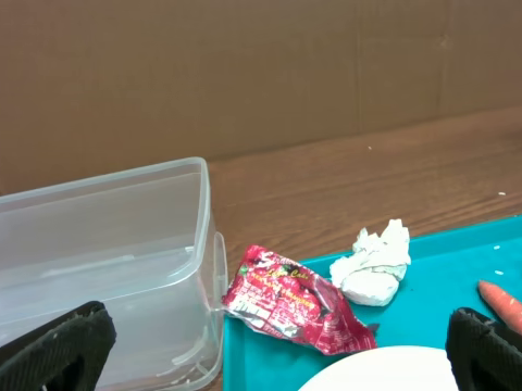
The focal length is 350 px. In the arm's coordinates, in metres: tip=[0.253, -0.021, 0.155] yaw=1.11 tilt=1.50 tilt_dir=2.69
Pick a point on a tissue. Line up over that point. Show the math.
Tissue: pixel (373, 266)
Spot straight below the gripper: below the image
Offset right in the image ≈ 0.059 m
Offset up in the image ≈ 0.158 m
Image right, in the arm's axes = (cos(yaw), sin(yaw)) = (cos(1.11), sin(1.11)) = (0.445, 0.896)
Image up, in the arm's axes = (-sin(yaw), cos(yaw)) = (-0.896, 0.445)
Move = offset right · image right + offset up · image up = 0.059 · (0.445, 0.896) + 0.158 · (-0.896, 0.445) = (-0.115, 0.123) m
New position = tip + move = (0.253, -0.021) + (-0.115, 0.123) = (0.138, 0.102) m
Length of the move = √((-0.115)² + 0.123²) = 0.168 m
Lined up already (within 0.02 m)? 0.168 ≥ 0.02, so no
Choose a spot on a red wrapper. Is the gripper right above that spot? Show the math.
Red wrapper: pixel (296, 310)
Spot straight below the gripper: below the image
Offset right in the image ≈ -0.007 m
Offset up in the image ≈ 0.132 m
Image right, in the arm's axes = (cos(yaw), sin(yaw)) = (cos(1.11), sin(1.11)) = (0.445, 0.896)
Image up, in the arm's axes = (-sin(yaw), cos(yaw)) = (-0.896, 0.445)
Move = offset right · image right + offset up · image up = -0.007 · (0.445, 0.896) + 0.132 · (-0.896, 0.445) = (-0.121, 0.052) m
New position = tip + move = (0.253, -0.021) + (-0.121, 0.052) = (0.132, 0.031) m
Length of the move = √((-0.121)² + 0.052²) = 0.132 m
Lined up (within 0.02 m)? 0.132 ≥ 0.02, so no
